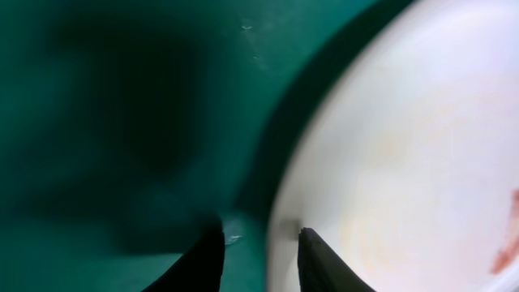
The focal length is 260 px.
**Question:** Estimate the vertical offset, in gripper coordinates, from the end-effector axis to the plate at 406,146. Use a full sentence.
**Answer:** The up/down move of the end effector in its own frame that lines it up with the plate at 406,146 is 2.7 centimetres up.

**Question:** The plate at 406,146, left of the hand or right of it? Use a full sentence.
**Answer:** To bring the tool in line with the plate at 406,146, nudge it right.

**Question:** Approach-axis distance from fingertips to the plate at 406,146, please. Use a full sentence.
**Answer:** The approach depth from the fingertips to the plate at 406,146 is about 2.3 centimetres.

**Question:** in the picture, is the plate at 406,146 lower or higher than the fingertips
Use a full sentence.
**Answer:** In the picture, the plate at 406,146 appears higher than the fingertips.

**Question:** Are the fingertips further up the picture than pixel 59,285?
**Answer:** Yes.

